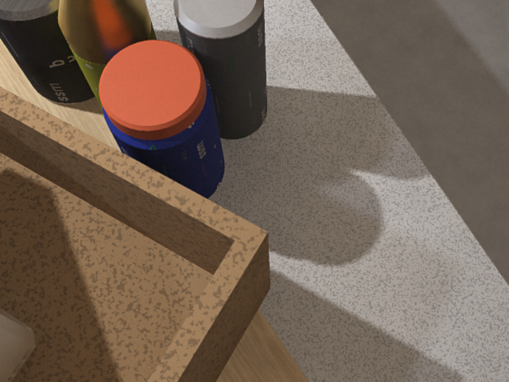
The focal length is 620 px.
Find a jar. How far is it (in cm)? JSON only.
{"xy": [164, 113], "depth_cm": 34.3}
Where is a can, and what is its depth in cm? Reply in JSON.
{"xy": [229, 58], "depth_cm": 37.2}
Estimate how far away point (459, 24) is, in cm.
130.5
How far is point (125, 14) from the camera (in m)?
0.361
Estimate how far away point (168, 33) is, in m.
0.513
